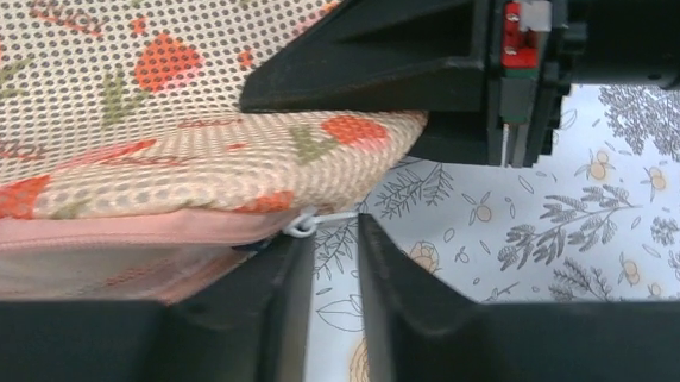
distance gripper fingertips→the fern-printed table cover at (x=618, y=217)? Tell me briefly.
approx 216 millimeters
